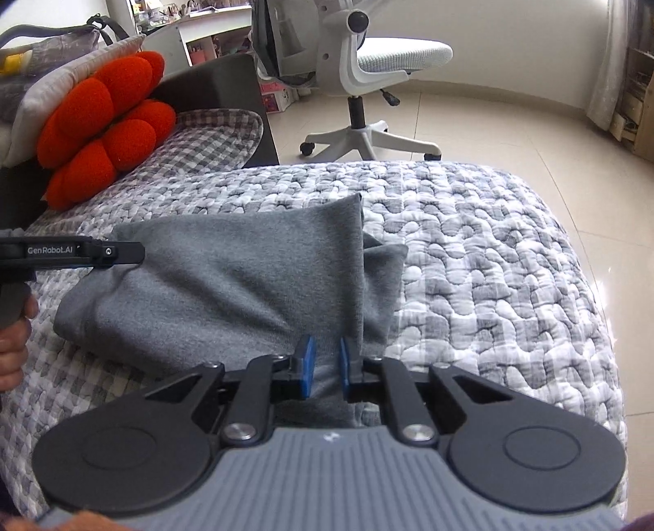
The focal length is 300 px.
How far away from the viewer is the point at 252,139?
23.92 inches

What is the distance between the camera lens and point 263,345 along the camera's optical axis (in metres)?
0.152

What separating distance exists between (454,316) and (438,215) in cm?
10.5

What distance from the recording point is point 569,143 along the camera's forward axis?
1153mm

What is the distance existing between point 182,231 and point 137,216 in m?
0.169

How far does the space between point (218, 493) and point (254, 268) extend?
0.163 meters

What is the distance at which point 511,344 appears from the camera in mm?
164

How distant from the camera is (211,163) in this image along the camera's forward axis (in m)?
0.556

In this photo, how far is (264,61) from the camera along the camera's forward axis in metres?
0.703

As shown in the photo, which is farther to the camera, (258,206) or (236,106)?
(236,106)

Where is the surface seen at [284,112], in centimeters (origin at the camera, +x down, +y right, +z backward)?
(-103.1, -28.6, -177.6)

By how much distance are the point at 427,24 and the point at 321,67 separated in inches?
59.69

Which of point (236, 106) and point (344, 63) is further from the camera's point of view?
point (236, 106)

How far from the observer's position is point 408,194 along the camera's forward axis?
0.281m

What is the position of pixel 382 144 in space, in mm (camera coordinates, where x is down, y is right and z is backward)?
(-459, 196, -1022)

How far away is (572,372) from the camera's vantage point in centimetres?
14.0

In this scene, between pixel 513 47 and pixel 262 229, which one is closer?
pixel 262 229

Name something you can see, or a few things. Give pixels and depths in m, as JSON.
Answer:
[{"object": "grey garment", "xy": [229, 286], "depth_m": 0.190}]
